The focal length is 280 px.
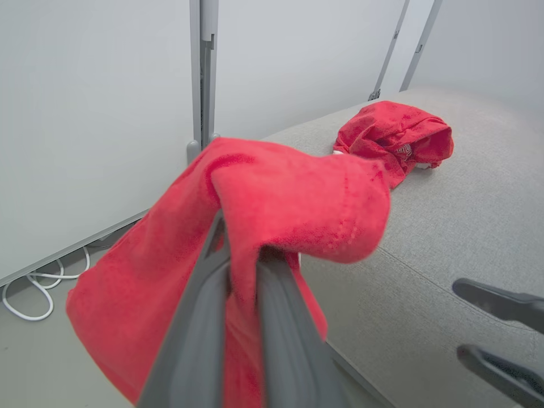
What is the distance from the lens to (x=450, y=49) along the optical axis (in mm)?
1200

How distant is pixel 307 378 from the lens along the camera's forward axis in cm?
5.2

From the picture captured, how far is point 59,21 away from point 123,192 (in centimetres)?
37.4

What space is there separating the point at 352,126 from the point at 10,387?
0.769m

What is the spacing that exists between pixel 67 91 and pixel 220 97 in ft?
1.220

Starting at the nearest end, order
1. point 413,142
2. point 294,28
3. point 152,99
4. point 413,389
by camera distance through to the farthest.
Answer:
1. point 413,389
2. point 413,142
3. point 152,99
4. point 294,28

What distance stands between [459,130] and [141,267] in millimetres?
750

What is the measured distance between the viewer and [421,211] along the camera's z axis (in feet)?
1.357

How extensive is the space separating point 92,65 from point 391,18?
1.229m

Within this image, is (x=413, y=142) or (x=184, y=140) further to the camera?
(x=184, y=140)

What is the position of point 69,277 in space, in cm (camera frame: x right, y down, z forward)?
(-48.6, 18.0, 62.2)

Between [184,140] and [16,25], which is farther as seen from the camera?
[184,140]

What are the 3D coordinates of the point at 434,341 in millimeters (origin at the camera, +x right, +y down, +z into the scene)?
(195, 165, 345)

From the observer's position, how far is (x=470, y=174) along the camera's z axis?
0.504 metres

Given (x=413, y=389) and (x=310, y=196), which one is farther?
(x=413, y=389)

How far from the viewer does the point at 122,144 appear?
59.1cm

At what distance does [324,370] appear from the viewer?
0.054 metres

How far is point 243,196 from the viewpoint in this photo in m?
0.089

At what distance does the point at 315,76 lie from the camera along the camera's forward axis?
39.75 inches

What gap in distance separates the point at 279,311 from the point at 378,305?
0.367 meters

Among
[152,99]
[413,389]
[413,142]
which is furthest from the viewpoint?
[152,99]

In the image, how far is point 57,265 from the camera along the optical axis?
0.643 meters

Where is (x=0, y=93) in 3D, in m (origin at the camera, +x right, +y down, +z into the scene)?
(-0.432, -0.177, 0.383)
